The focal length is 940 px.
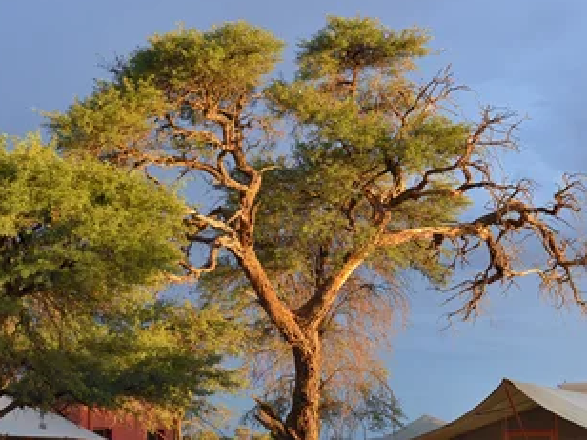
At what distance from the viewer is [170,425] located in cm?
1644

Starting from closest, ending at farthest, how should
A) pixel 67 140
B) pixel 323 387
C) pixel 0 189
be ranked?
pixel 0 189 < pixel 67 140 < pixel 323 387

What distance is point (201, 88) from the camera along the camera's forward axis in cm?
1561

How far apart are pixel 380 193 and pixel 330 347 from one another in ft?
12.3

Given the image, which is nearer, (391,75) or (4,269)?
(4,269)

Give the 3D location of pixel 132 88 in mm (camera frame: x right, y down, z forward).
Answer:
(-2460, -2013, 14690)

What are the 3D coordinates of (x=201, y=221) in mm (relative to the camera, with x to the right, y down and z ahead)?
(-1446, 34, 14873)

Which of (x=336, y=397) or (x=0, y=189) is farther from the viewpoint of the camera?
(x=336, y=397)

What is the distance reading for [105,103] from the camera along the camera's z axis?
14.6m

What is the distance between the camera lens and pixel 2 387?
11.5m

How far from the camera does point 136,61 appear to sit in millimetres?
16007

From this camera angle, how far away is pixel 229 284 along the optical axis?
18.1 m

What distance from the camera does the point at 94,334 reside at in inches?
468

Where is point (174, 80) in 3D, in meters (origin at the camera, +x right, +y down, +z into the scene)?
(-1.91, -2.24, 15.39)

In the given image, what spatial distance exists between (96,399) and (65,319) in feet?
3.63

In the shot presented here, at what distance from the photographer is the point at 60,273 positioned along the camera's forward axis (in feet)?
35.3

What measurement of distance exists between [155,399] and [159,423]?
4839 mm

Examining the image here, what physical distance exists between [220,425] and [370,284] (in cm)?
409

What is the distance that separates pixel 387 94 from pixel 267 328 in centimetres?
496

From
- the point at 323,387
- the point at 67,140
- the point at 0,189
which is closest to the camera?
the point at 0,189

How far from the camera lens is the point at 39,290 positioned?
1105 cm

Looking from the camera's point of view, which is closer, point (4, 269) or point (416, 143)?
point (4, 269)

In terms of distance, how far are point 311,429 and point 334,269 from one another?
2942 mm
